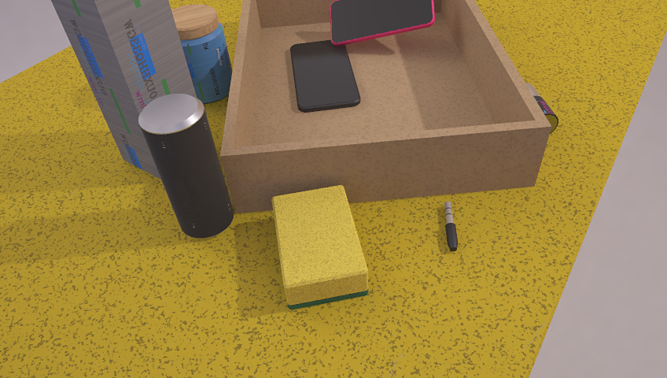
Relative to the camera, the jar at pixel (204, 51) sits at a depth of 0.61 metres.
Relative to the camera, the can at pixel (188, 164) sits at a depth of 0.43 metres.
Relative to the camera, the phone at pixel (323, 76) sits at a depth of 0.67 metres.
Relative to the camera, point (319, 216) sits at a depth of 0.46 metres.
